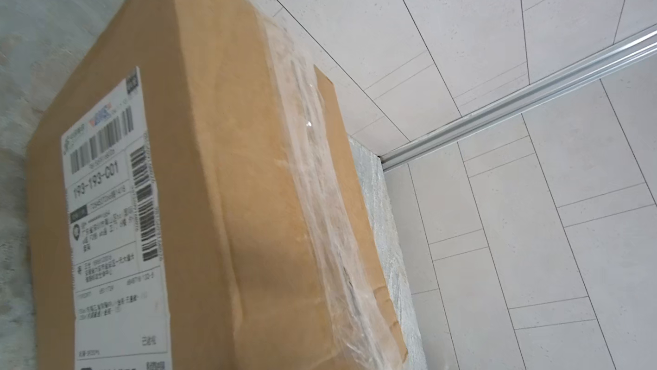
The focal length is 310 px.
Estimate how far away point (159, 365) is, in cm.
11.0
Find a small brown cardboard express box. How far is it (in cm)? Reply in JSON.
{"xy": [207, 268], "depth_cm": 9.9}
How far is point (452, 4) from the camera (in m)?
0.434
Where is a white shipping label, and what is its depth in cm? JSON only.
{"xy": [120, 299], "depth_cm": 12.5}
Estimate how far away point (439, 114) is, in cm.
67.8
